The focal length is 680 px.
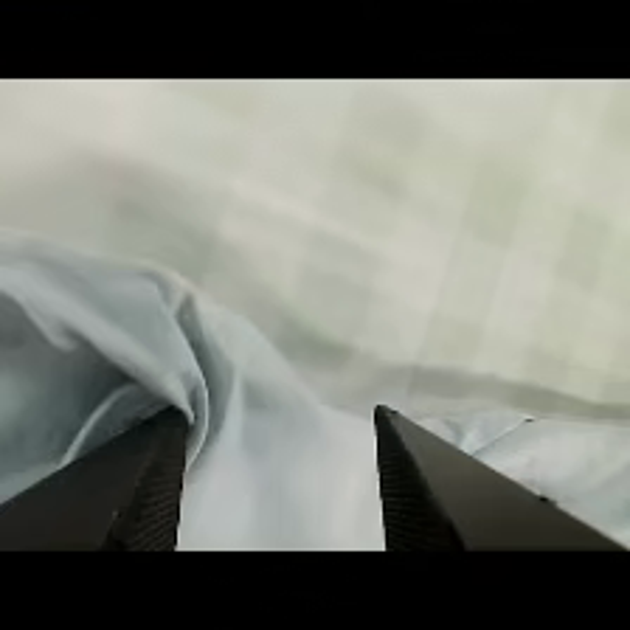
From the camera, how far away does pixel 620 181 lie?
1.230 ft

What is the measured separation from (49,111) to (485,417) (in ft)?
0.827

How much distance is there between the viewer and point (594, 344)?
15.44 inches

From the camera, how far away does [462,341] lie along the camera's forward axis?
33.2 cm

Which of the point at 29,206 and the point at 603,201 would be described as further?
the point at 603,201

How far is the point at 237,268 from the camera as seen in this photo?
0.257m

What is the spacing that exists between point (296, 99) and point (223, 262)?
0.068 meters

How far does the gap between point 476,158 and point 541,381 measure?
13.4 cm

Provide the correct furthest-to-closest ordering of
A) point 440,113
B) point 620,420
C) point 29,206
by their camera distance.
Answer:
point 620,420, point 440,113, point 29,206

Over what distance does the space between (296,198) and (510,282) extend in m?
0.136

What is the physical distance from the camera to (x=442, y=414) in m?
0.334

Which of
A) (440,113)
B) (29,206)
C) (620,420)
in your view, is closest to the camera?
(29,206)

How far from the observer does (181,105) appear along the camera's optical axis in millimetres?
232

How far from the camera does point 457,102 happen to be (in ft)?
0.984

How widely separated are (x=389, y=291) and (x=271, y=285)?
6.1 cm

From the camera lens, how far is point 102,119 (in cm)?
21.9

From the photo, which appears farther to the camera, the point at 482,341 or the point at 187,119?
the point at 482,341

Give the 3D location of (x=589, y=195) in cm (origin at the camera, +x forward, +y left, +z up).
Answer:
(36.3, -15.9, 7.0)

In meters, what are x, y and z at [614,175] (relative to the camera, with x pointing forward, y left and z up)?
(0.372, -0.177, 0.083)

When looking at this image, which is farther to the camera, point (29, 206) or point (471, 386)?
point (471, 386)

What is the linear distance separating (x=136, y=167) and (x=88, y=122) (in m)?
0.021

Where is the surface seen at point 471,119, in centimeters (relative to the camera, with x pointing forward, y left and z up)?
(30.7, -8.1, 9.4)

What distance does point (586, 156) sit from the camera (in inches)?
14.01
